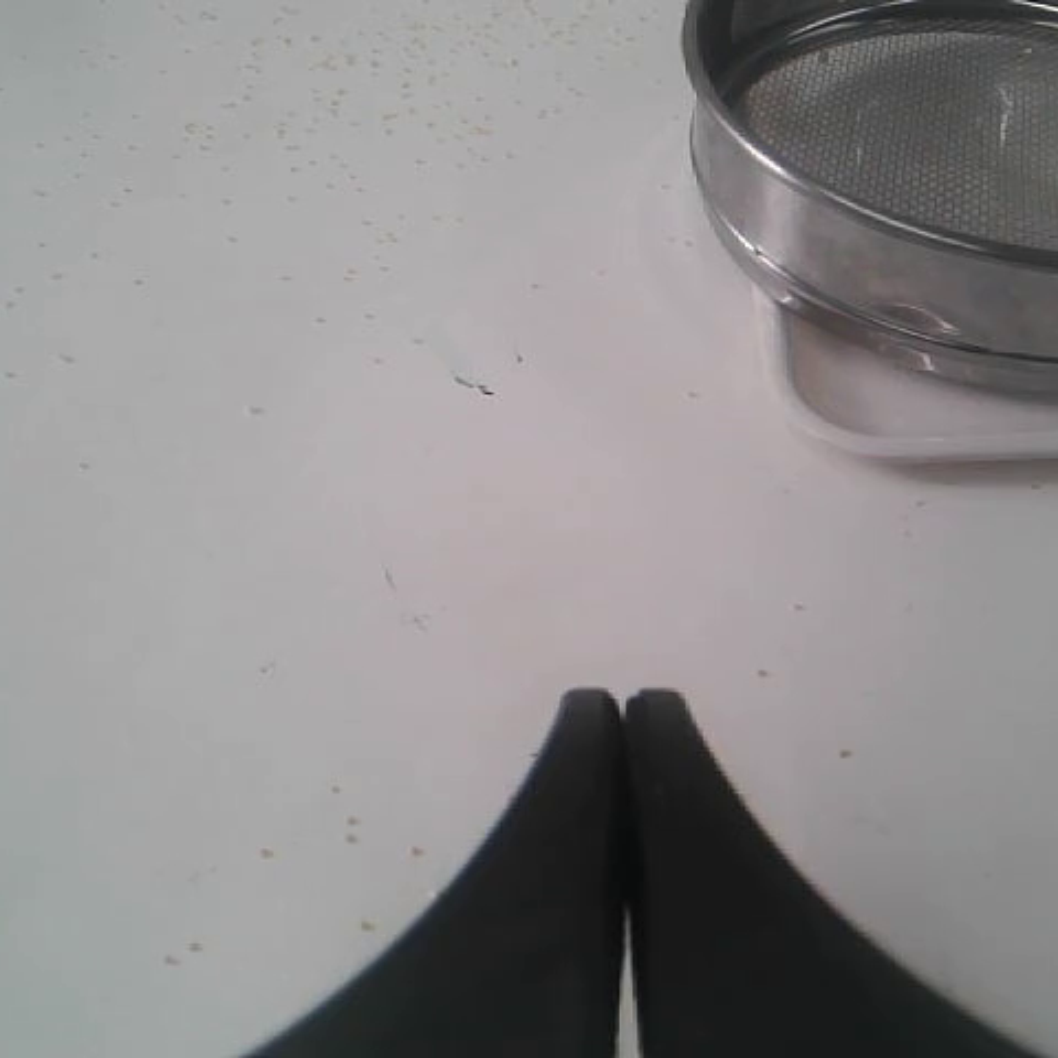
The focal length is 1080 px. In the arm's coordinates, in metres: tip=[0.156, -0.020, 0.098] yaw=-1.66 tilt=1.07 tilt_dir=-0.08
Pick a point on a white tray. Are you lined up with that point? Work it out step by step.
White tray: pixel (865, 406)
Spot straight below the gripper: (622, 1038)
Error right in the image ≈ 0.070 m
Error up in the image ≈ 0.161 m
Image right, in the arm's axes = (cos(yaw), sin(yaw)) = (cos(-1.66), sin(-1.66)) = (-0.089, -0.996)
Image up, in the arm's axes = (-sin(yaw), cos(yaw)) = (0.996, -0.089)
Move = error right × image right + error up × image up = 0.070 × (-0.089, -0.996) + 0.161 × (0.996, -0.089) = (0.154, -0.084) m
Goal = tip + move = (0.156, -0.020) + (0.154, -0.084) = (0.310, -0.104) m
Length of the move = √(0.154² + (-0.084)²) = 0.175 m
Lined up (within 0.02 m)? 0.175 ≥ 0.02, so no
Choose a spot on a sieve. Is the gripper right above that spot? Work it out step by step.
Sieve: pixel (1032, 197)
Spot straight below the gripper: (622, 1038)
Error right in the image ≈ 0.129 m
Error up in the image ≈ 0.233 m
Image right, in the arm's axes = (cos(yaw), sin(yaw)) = (cos(-1.66), sin(-1.66)) = (-0.089, -0.996)
Image up, in the arm's axes = (-sin(yaw), cos(yaw)) = (0.996, -0.089)
Move = error right × image right + error up × image up = 0.129 × (-0.089, -0.996) + 0.233 × (0.996, -0.089) = (0.221, -0.149) m
Goal = tip + move = (0.156, -0.020) + (0.221, -0.149) = (0.377, -0.169) m
Length of the move = √(0.221² + (-0.149)²) = 0.267 m
Lined up (within 0.02 m)? 0.267 ≥ 0.02, so no
